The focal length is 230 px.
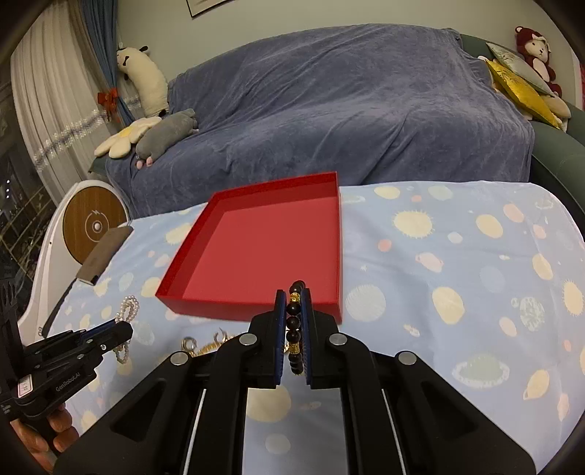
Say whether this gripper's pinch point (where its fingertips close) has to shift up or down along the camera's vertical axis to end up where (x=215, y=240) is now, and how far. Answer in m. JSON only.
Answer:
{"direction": "up", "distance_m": 0.030}

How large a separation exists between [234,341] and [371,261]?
23.5cm

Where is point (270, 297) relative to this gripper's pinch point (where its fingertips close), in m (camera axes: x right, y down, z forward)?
(-0.030, 0.039, 0.146)

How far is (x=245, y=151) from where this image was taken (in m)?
0.836

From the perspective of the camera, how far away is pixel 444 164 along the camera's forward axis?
26.20 inches

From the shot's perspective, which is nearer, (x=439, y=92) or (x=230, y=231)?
(x=230, y=231)

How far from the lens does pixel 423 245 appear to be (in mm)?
271

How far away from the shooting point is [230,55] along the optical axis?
1.085 m

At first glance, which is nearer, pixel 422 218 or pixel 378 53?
pixel 422 218

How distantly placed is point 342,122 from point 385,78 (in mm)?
499

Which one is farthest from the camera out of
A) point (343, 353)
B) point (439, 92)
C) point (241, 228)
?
point (439, 92)

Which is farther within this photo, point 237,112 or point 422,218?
point 237,112

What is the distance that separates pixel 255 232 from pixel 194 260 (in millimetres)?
114

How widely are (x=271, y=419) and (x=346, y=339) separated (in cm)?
16.8

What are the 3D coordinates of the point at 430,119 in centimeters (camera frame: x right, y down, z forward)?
(50.7, -43.6, 63.4)

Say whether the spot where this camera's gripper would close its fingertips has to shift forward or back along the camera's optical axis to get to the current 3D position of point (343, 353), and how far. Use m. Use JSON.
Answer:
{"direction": "back", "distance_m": 0.058}

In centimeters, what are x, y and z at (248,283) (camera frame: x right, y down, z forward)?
(-6.1, 6.4, 30.1)

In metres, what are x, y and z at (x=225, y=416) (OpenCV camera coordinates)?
(-0.018, 0.048, 0.045)

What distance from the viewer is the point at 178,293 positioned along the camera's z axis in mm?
301

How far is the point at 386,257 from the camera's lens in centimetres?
27.3

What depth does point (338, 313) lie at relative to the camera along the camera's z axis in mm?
205

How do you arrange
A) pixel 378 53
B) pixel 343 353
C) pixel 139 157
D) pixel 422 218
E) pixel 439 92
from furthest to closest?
pixel 139 157
pixel 378 53
pixel 439 92
pixel 422 218
pixel 343 353

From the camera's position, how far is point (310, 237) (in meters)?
0.334

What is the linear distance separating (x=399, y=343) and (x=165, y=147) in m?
1.344

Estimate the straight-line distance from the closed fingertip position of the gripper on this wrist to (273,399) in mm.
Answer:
136

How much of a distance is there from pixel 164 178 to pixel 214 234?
2.612ft

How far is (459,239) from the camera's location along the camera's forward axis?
25.8 cm
